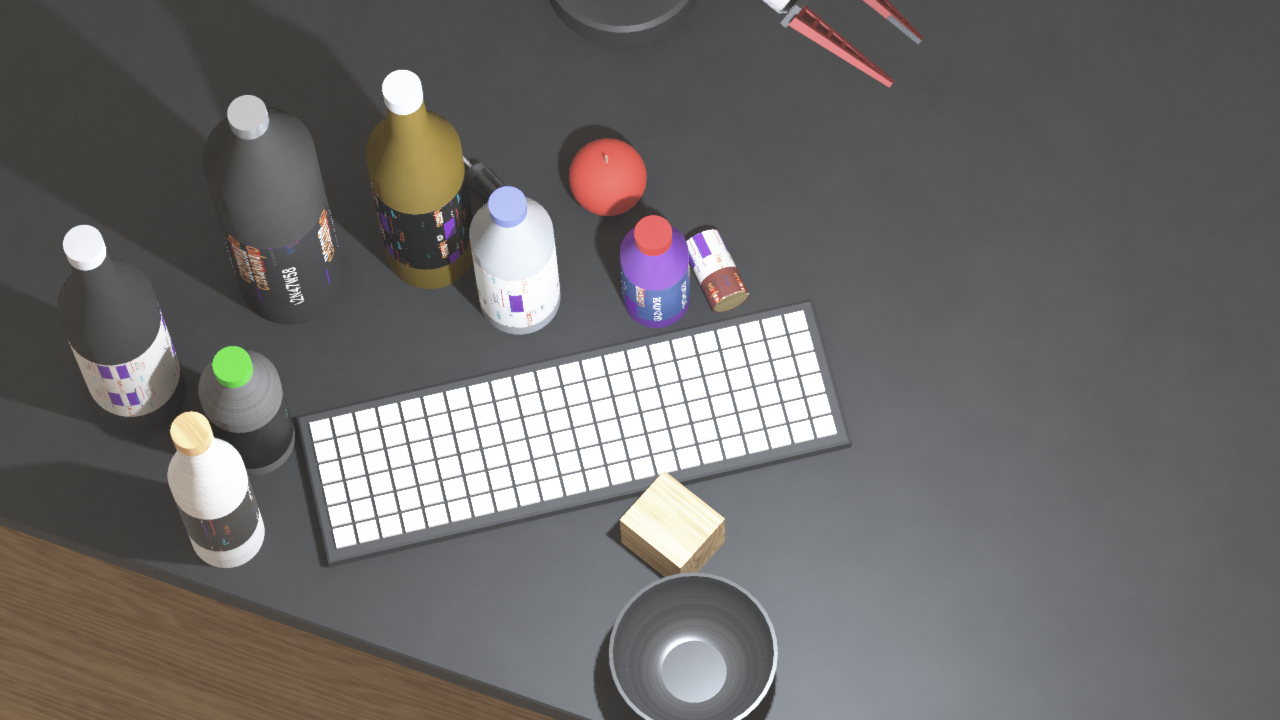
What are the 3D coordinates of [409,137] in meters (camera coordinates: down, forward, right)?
(-0.173, 3.033, -0.179)

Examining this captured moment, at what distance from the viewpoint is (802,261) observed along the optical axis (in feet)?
10.670

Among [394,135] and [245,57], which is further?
[245,57]

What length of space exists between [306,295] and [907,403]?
499 mm

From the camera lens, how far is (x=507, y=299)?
3.167 meters

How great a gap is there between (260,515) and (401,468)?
0.395 ft

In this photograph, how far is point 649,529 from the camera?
310.9cm

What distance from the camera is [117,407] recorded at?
315.5cm

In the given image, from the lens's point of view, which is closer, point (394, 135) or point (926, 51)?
point (394, 135)

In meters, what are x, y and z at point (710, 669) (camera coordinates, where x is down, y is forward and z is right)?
(0.247, 3.116, 0.056)

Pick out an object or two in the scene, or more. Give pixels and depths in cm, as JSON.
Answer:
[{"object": "bottle", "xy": [419, 188], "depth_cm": 307.4}]

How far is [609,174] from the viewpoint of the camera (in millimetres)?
3222

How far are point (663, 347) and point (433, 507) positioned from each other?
0.760 ft

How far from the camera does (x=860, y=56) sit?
2922 mm

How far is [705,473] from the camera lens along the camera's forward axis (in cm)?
316.8

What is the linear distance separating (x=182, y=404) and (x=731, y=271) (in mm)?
464

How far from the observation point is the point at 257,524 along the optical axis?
3134 millimetres
